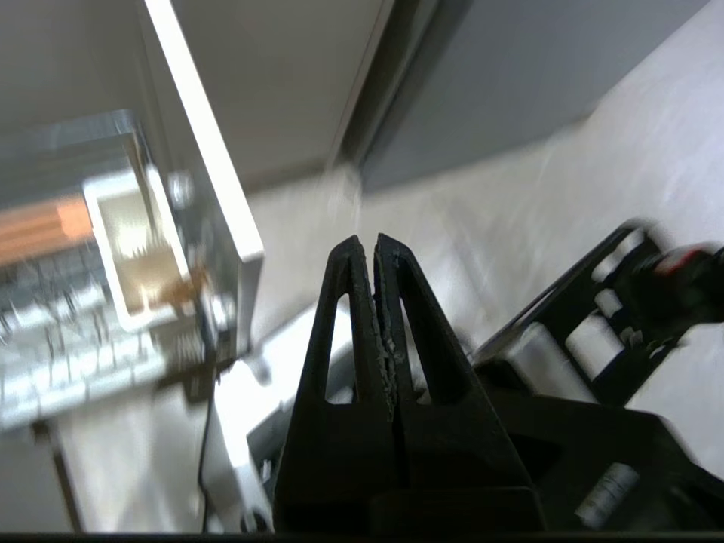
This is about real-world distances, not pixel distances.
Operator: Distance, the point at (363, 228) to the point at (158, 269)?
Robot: 70.1 cm
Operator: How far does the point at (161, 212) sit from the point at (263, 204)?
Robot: 56.3 cm
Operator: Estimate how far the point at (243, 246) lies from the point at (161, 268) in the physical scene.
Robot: 24.9 cm
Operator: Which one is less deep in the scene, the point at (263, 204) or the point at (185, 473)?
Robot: The point at (185, 473)
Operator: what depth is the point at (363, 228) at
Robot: 118.3 cm
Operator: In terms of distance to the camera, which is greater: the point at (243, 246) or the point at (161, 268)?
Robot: The point at (161, 268)
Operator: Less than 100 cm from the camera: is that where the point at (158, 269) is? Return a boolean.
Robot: True
